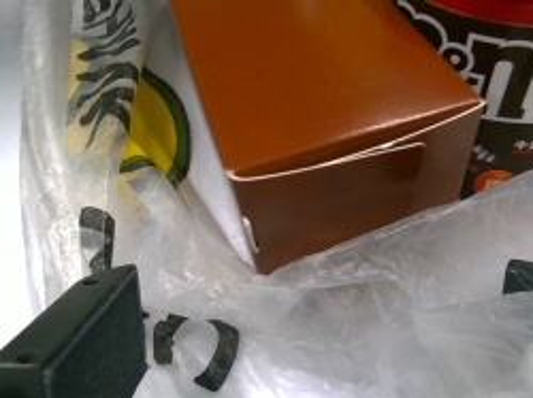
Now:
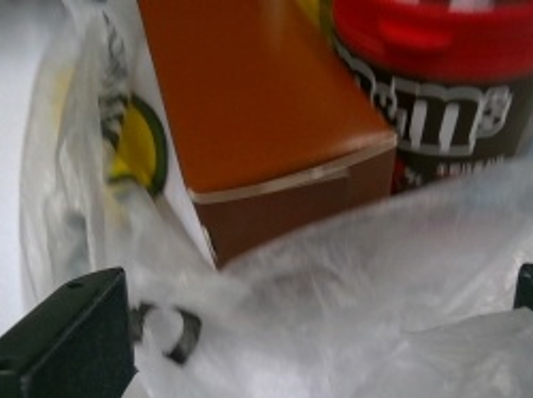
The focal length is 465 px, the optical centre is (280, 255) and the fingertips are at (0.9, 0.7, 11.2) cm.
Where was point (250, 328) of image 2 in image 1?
[297, 344]
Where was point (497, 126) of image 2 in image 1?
out of view
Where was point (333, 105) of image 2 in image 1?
[399, 65]
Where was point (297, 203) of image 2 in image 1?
[359, 180]
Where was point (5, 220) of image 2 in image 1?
[10, 217]
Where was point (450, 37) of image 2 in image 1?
out of view
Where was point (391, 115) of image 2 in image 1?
[464, 80]
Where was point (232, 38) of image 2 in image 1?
out of view
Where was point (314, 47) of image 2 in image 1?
[369, 2]
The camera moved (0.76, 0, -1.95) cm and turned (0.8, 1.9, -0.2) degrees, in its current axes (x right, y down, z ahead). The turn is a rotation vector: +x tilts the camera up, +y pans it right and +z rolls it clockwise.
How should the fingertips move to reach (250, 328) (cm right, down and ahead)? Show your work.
Match in image 1: (297, 344)
Lens distortion: small
Corrected for the turn = (297, 344) rotated by (-0.8, -1.9, 0.2) degrees = (281, 351)
Parallax in x = 281 - 250 = 31 px
Pixels from centre = 281 - 280 = 1 px
Depth = (focal length * move right - pixels from centre * move ahead) / parallax = (465 * 0.76 - 1 * (-1.95)) / 31 = (353.4 - (-1.95)) / 31 = 355.35 / 31 = 11.5 cm
Right of the camera = (x - centre x) * depth / focal length = (250 - 280) * 11.5 / 465 = -0.7 cm
Down from the camera = (y - centre y) * depth / focal length = (328 - 255) * 11.5 / 465 = 1.8 cm
Offset = (right, down, depth) - fingertips = (-0.7, 1.8, 11.5) - (0.9, 0.7, 11.2) = (-1.6, 1.1, 0.3) cm
Between the fingers? maybe
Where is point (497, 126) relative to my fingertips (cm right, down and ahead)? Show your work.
Match in image 1: out of view, so can't triangulate
Estimated depth ≈ 11.9 cm
Right of the camera = (x - centre x) * depth / focal length = (497 - 280) * 11.9 / 465 = 5.6 cm
Down from the camera = (y - centre y) * depth / focal length = (126 - 255) * 11.9 / 465 = -3.3 cm
Offset = (right, down, depth) - fingertips = (5.6, -3.3, 11.9) - (0.9, 0.7, 11.2) = (4.7, -4.0, 0.7) cm
Between the fingers? no
